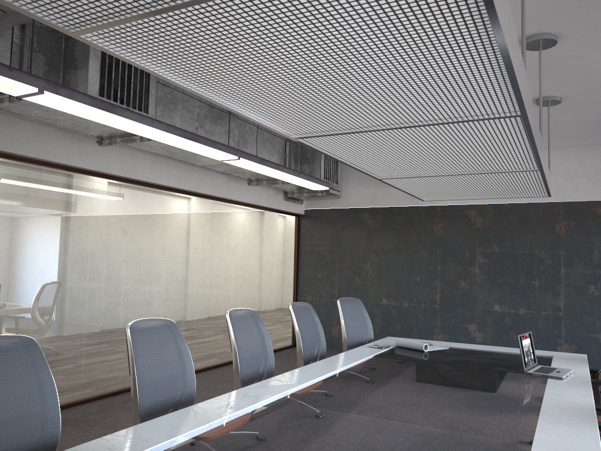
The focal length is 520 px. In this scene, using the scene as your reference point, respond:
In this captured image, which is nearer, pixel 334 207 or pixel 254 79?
pixel 254 79

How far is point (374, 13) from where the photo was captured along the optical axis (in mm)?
1665

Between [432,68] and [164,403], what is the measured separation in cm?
226

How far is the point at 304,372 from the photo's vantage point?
12.0 feet

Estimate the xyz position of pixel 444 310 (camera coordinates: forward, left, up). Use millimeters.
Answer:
(8390, -2323, -1367)

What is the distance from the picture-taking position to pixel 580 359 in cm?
453

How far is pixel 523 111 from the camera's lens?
2578mm

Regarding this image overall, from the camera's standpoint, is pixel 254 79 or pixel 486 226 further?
pixel 486 226

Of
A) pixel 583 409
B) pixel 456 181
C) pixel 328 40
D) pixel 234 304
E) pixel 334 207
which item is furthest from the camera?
pixel 334 207

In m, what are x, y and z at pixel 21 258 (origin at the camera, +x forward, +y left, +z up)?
(4.86, 2.60, -0.31)

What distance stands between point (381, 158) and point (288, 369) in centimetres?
449

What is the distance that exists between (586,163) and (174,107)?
5.97 meters

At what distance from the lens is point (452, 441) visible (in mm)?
2295

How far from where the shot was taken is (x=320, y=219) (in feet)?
31.3

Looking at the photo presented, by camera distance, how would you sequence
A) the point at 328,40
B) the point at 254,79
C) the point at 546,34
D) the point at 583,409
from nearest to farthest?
the point at 328,40 < the point at 254,79 < the point at 583,409 < the point at 546,34

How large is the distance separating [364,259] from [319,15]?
7580mm

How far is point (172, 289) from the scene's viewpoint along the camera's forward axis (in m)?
6.69

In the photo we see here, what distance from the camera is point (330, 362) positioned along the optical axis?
407 cm

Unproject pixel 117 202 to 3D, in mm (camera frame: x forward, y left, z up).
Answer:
(5892, 2070, 256)

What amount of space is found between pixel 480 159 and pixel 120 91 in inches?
112

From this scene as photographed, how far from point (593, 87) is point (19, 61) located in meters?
5.17

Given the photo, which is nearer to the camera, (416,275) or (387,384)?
(387,384)

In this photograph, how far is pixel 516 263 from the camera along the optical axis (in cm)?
795
